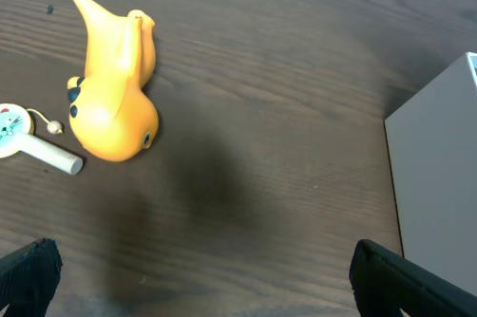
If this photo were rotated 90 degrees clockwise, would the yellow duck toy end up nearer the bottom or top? Top.
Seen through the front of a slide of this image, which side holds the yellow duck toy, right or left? Left.
